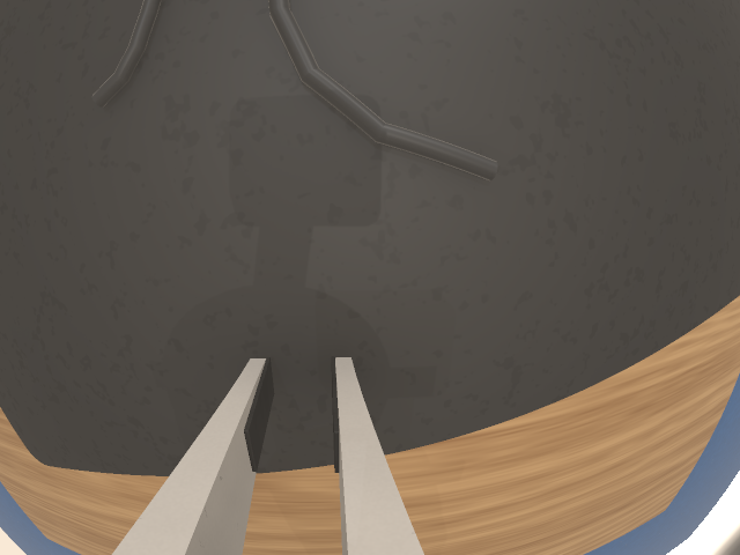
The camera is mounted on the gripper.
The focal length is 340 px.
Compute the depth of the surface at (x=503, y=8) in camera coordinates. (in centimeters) 8.9 cm, roughly.
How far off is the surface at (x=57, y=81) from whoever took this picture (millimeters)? About 79 mm from the camera.
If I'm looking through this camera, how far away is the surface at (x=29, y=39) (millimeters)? Approximately 68 mm.
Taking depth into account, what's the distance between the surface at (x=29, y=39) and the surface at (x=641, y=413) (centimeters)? They're about 37.7 cm apart.
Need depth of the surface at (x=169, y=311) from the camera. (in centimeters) Roughly 11.0 cm from the viewpoint.
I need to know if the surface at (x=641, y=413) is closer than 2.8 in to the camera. nope
